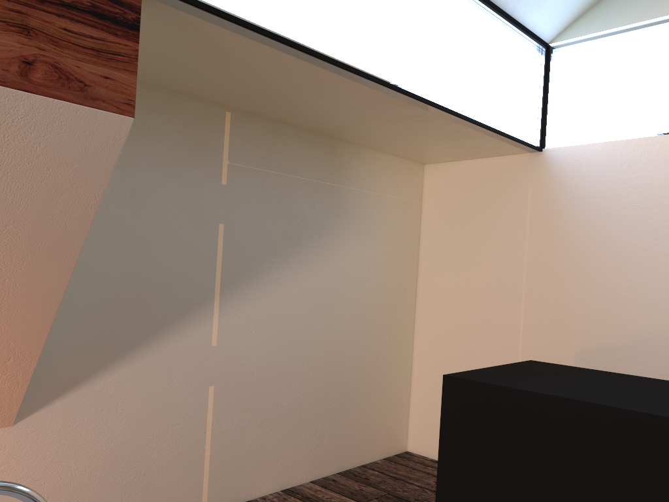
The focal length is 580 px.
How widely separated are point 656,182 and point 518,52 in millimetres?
1006

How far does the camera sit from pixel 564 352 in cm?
315

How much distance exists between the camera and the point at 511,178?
341 centimetres

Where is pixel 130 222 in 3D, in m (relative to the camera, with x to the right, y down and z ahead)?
(-0.84, -0.21, 2.38)

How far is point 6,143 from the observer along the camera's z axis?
140cm

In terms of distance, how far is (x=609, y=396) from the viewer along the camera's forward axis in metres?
2.09

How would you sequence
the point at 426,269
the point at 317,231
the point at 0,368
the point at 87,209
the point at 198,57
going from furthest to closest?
the point at 426,269, the point at 317,231, the point at 198,57, the point at 0,368, the point at 87,209

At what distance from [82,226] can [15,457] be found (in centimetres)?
103

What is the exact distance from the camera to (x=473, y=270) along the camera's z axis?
11.6ft

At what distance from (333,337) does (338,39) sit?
167 cm

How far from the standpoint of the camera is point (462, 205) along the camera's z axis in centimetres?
363

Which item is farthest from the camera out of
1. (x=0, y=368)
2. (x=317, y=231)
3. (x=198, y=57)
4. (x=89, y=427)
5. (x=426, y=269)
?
(x=426, y=269)

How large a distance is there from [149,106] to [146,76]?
139mm

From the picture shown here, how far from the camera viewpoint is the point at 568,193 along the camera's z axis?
3171mm

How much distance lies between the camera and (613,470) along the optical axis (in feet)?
6.31

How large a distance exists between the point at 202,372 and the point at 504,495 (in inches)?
55.0

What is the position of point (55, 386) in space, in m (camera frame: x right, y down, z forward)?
(-1.06, 0.43, 2.20)

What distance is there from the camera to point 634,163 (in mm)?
2945

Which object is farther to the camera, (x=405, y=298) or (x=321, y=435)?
(x=405, y=298)

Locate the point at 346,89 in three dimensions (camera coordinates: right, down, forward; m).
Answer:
(0.05, -0.75, 2.37)

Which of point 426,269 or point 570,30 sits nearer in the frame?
point 570,30

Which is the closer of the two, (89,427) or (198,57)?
(198,57)

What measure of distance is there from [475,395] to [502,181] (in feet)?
5.31
